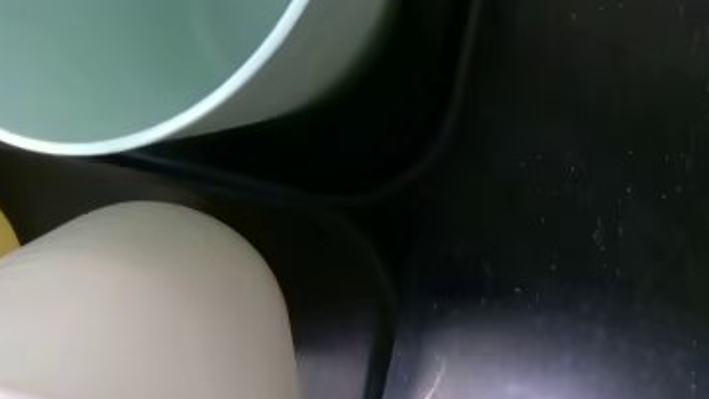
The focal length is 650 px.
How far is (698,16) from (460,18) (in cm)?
4.6

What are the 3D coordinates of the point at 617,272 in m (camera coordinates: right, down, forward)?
(0.056, 0.016, 0.141)

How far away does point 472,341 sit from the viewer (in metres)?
0.15

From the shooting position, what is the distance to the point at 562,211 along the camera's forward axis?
14.2cm

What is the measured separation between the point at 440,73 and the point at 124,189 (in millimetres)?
84

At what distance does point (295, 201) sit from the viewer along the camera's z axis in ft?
0.51

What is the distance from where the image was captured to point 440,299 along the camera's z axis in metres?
0.15

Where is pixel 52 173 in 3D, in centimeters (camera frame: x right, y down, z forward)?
(-8.1, -0.7, 16.8)

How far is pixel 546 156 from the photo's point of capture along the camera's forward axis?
0.465ft

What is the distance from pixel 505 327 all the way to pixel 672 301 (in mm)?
34

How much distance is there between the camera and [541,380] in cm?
14.6

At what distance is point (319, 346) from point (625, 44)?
0.310 feet

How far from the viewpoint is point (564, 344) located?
0.14 metres

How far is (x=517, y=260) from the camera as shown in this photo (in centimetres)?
14.5

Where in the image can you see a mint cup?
[95, 18]
